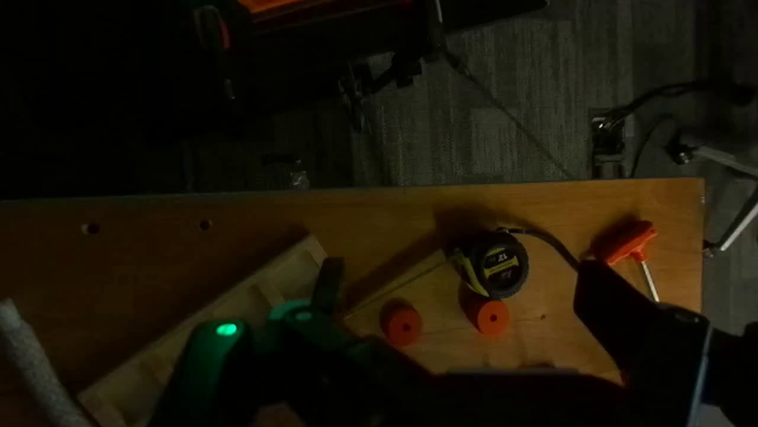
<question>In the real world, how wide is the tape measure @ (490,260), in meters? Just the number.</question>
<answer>0.065</answer>
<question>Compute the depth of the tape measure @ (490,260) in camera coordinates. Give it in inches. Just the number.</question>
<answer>15.8</answer>
